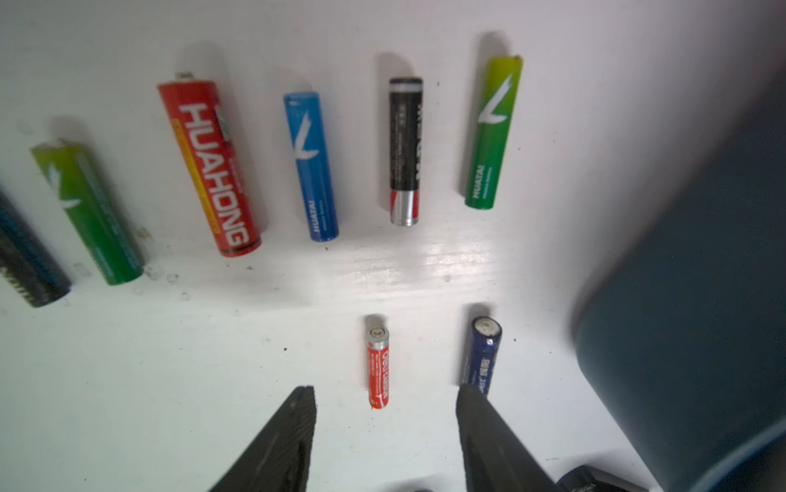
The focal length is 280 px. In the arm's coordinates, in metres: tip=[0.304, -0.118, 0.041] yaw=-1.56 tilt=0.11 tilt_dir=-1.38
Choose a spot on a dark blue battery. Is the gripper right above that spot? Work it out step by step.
Dark blue battery: pixel (301, 103)
Going straight down, the gripper lands at: (383, 338)
Error right in the picture ≈ -0.021 m
Error up in the picture ≈ 0.087 m
Picture right, in the arm's axes = (cos(yaw), sin(yaw)) = (cos(-1.56), sin(-1.56)) = (0.011, -1.000)
Picture up, in the arm's axes = (-sin(yaw), cos(yaw)) = (1.000, 0.011)
Move = error right × picture right + error up × picture up = -0.021 × (0.011, -1.000) + 0.087 × (1.000, 0.011) = (0.087, 0.022) m
Goal = tip + move = (0.304, -0.118) + (0.087, 0.022) = (0.391, -0.096) m
Distance to move = √(0.087² + 0.022²) = 0.090 m
Lined up (within 0.02 m)? 0.090 ≥ 0.02, so no
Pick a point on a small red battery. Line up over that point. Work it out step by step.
Small red battery: pixel (189, 96)
Going straight down, the gripper lands at: (383, 338)
Error right in the picture ≈ -0.049 m
Error up in the picture ≈ 0.089 m
Picture right, in the arm's axes = (cos(yaw), sin(yaw)) = (cos(-1.56), sin(-1.56)) = (0.011, -1.000)
Picture up, in the arm's axes = (-sin(yaw), cos(yaw)) = (1.000, 0.011)
Move = error right × picture right + error up × picture up = -0.049 × (0.011, -1.000) + 0.089 × (1.000, 0.011) = (0.088, 0.050) m
Goal = tip + move = (0.304, -0.118) + (0.088, 0.050) = (0.392, -0.068) m
Distance to move = √(0.088² + 0.050²) = 0.101 m
Lined up already (within 0.02 m)? 0.101 ≥ 0.02, so no
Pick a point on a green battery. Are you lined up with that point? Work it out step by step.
Green battery: pixel (64, 161)
Going straight down, the gripper lands at: (383, 338)
Error right in the picture ≈ -0.088 m
Error up in the picture ≈ 0.074 m
Picture right, in the arm's axes = (cos(yaw), sin(yaw)) = (cos(-1.56), sin(-1.56)) = (0.011, -1.000)
Picture up, in the arm's axes = (-sin(yaw), cos(yaw)) = (1.000, 0.011)
Move = error right × picture right + error up × picture up = -0.088 × (0.011, -1.000) + 0.074 × (1.000, 0.011) = (0.073, 0.089) m
Goal = tip + move = (0.304, -0.118) + (0.073, 0.089) = (0.377, -0.029) m
Distance to move = √(0.073² + 0.089²) = 0.115 m
Lined up (within 0.02 m)? 0.115 ≥ 0.02, so no
